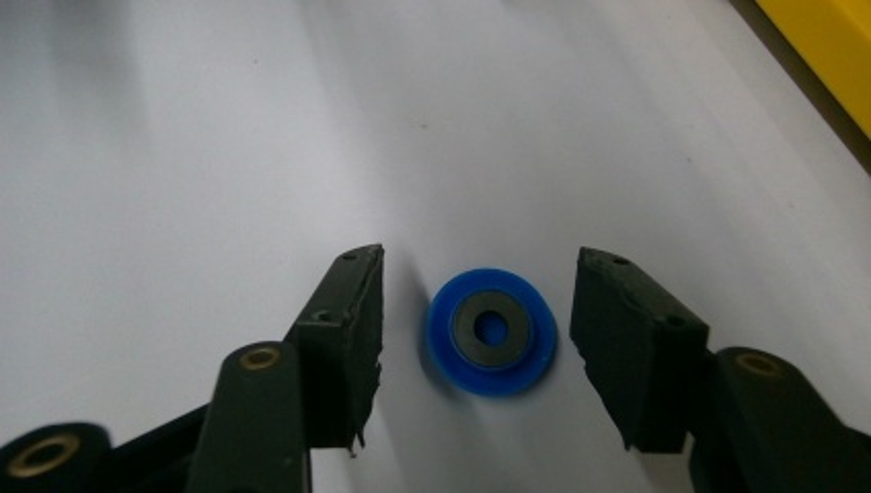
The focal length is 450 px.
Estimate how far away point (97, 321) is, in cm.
11.0
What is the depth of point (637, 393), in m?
0.067
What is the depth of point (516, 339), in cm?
10.1
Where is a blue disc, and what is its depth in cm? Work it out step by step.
Pixel: (491, 327)
Opposite edges: (426, 332), (555, 332)
Apparent span = 555 - 426 = 129 px
True span ≈ 3.0 cm
Depth = focal length · true span / apparent span = 450 · 3.0 / 129 = 10.5 cm
